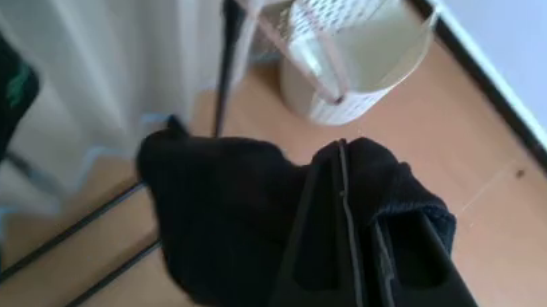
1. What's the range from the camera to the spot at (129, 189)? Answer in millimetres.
Approx. 1273 millimetres
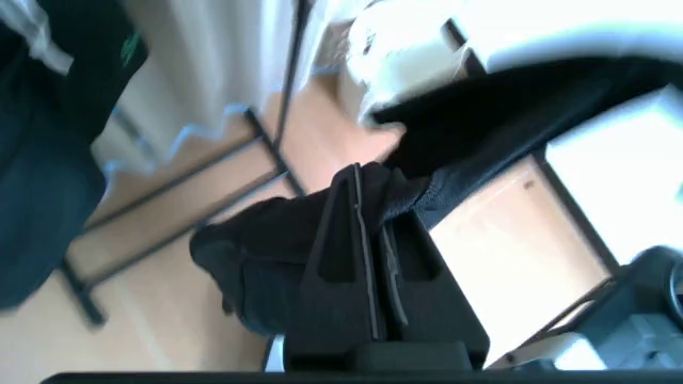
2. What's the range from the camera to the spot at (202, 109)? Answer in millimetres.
Approx. 1051 millimetres
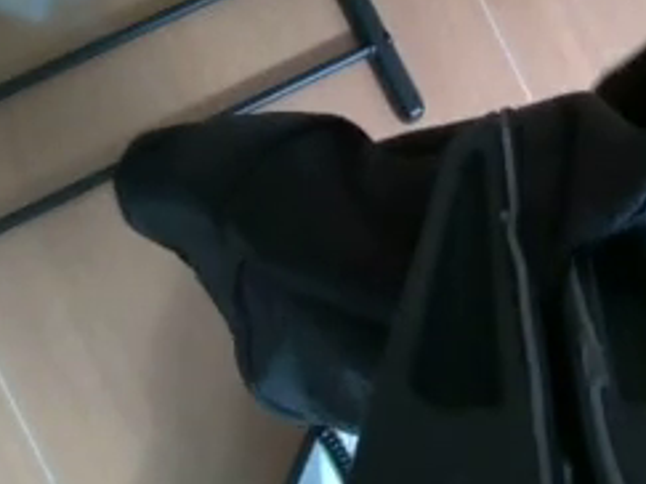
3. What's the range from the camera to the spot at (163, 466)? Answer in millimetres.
Approx. 1246 millimetres
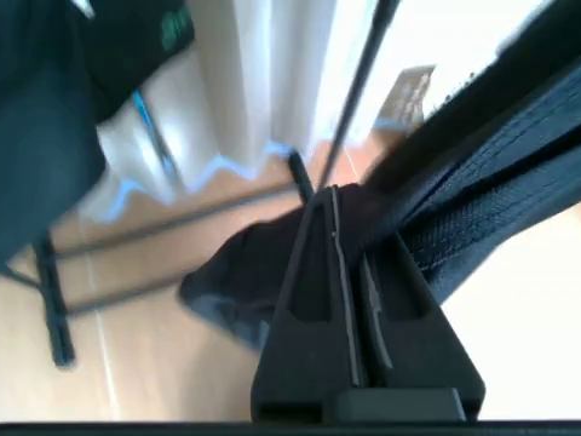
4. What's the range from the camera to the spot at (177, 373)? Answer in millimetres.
Approx. 1049 millimetres
